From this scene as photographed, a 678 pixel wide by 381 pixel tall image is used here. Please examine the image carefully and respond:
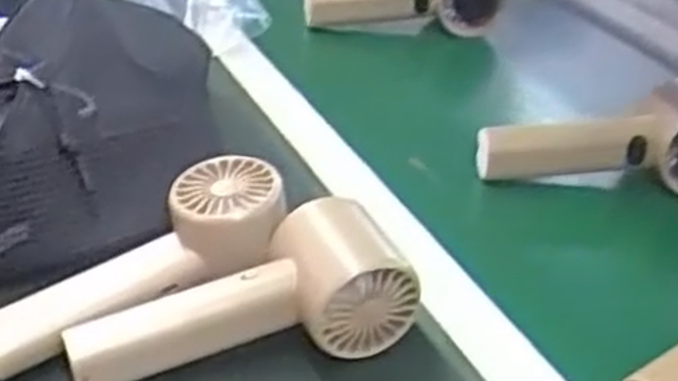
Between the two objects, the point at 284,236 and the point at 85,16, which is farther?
the point at 85,16

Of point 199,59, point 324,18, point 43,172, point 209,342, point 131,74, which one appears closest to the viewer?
point 209,342

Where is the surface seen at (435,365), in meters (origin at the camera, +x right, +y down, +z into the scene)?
(0.045, 0.081, 0.476)

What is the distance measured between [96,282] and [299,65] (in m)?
0.398

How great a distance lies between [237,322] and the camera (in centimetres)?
45.9

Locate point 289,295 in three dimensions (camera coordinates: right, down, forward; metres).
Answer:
(-0.023, 0.048, 0.470)

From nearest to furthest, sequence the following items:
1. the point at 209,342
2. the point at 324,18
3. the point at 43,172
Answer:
the point at 209,342 < the point at 43,172 < the point at 324,18

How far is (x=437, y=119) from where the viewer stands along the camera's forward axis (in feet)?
2.758

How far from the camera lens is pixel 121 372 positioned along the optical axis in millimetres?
442

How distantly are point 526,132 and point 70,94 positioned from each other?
0.884 ft

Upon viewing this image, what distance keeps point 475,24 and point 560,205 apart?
0.252m

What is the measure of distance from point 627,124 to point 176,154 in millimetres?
270

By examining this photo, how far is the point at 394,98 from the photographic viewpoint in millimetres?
841

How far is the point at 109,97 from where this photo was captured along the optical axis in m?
0.571

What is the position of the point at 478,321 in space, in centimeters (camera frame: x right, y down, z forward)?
(6.8, 6.3, 49.8)

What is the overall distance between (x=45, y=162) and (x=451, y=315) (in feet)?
0.710

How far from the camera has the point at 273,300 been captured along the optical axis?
46.7 cm

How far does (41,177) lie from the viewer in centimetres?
51.2

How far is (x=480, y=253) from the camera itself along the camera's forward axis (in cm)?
63.6

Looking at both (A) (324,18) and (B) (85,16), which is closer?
(B) (85,16)

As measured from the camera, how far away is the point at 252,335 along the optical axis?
46.7 centimetres

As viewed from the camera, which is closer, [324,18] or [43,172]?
[43,172]
